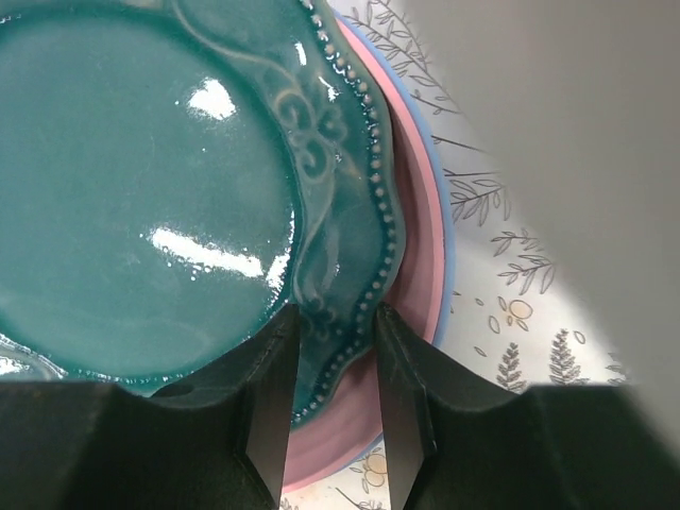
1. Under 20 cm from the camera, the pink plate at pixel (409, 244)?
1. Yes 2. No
1.
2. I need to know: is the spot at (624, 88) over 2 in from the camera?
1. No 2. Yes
2.
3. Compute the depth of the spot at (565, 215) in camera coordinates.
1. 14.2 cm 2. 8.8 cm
1.
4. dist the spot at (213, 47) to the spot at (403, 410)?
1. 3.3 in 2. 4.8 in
2.
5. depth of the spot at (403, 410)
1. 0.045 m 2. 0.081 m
2.
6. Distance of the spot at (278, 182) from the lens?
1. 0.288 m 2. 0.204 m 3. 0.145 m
3.
